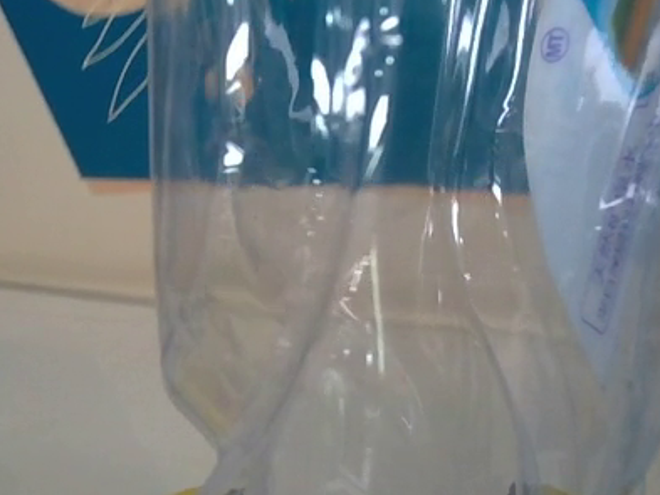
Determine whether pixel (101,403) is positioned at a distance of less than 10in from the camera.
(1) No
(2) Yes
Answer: 1
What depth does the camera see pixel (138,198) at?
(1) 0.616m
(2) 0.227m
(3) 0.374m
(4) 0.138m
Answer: 1
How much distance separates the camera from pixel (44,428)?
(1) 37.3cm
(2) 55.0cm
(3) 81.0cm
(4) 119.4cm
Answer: 2
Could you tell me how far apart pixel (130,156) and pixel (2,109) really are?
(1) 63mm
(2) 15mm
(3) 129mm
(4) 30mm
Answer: 3
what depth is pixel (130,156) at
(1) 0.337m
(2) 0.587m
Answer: 2
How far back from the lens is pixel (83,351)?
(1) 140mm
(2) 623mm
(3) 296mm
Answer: 2
